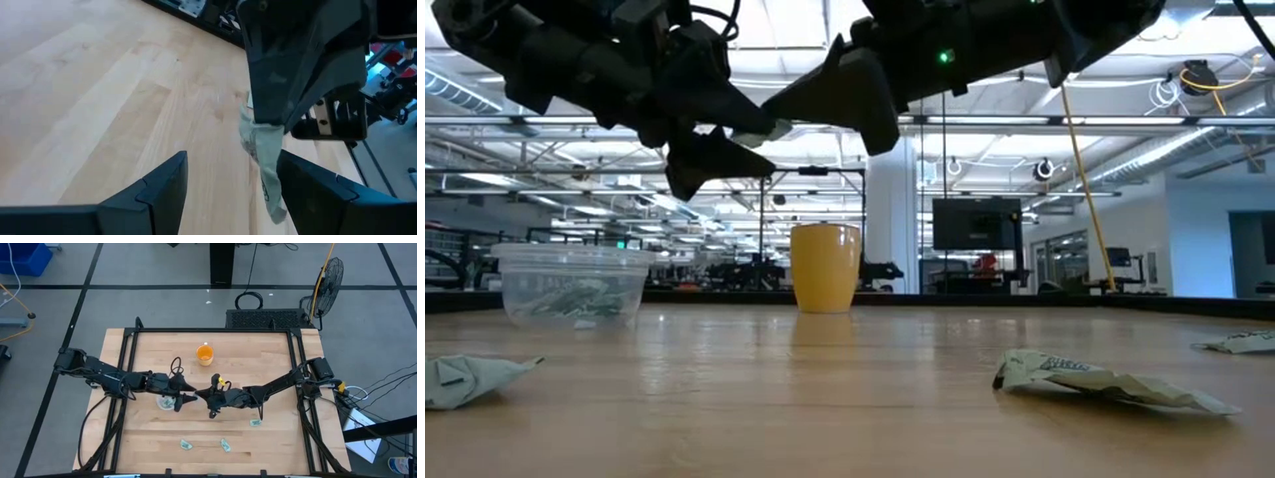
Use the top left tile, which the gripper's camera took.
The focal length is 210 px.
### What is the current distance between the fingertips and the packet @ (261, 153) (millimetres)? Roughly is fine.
23 millimetres from the fingertips.

